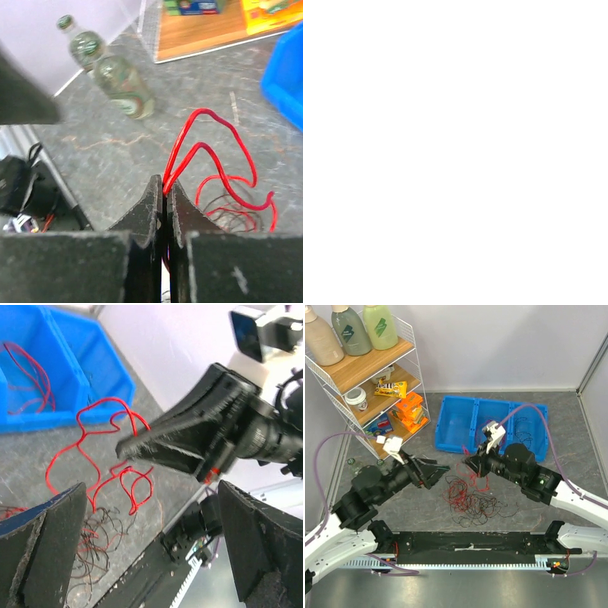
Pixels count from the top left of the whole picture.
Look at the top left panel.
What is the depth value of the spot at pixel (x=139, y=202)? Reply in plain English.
The camera sees the spot at pixel (x=139, y=202) at a depth of 10.6 centimeters.

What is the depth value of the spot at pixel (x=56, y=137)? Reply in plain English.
The camera sees the spot at pixel (x=56, y=137) at a depth of 59.9 centimeters.

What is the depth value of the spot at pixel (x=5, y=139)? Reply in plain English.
The camera sees the spot at pixel (x=5, y=139) at a depth of 67.5 centimeters.

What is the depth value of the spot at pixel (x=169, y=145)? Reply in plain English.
The camera sees the spot at pixel (x=169, y=145) at a depth of 46.8 centimeters.

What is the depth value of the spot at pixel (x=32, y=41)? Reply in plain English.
The camera sees the spot at pixel (x=32, y=41) at a depth of 63.1 centimeters.

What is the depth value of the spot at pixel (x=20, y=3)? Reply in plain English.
The camera sees the spot at pixel (x=20, y=3) at a depth of 57.4 centimeters.

